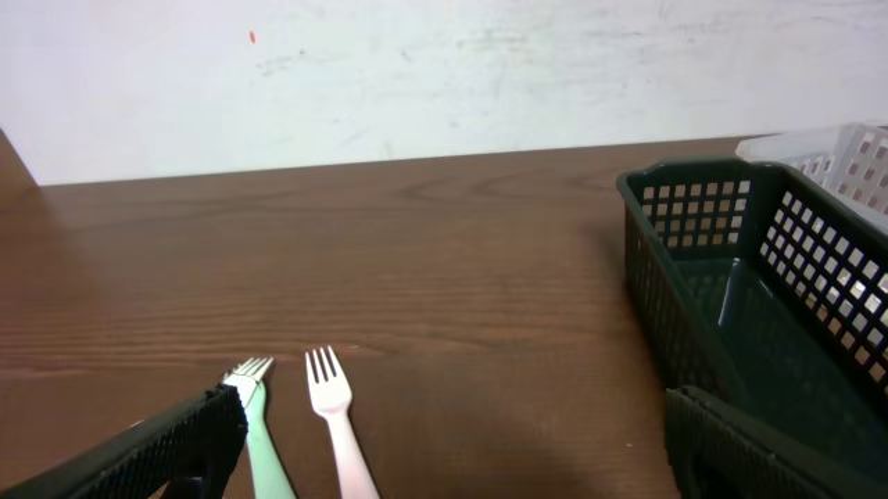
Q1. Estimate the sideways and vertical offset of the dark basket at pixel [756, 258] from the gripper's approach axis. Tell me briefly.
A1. Shift 0.254 metres right and 0.095 metres down.

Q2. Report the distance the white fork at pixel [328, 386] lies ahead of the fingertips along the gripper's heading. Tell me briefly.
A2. Approx. 0.164 metres.

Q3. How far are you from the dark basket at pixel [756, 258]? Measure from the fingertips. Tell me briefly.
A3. I estimate 0.373 metres.

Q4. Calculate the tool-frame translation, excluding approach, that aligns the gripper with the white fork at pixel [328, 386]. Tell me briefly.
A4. You'd move 0.081 metres left and 0.146 metres down.

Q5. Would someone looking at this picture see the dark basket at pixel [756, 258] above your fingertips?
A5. Yes.

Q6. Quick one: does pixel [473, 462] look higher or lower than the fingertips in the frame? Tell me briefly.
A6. In the frame, pixel [473, 462] appears lower than the fingertips.

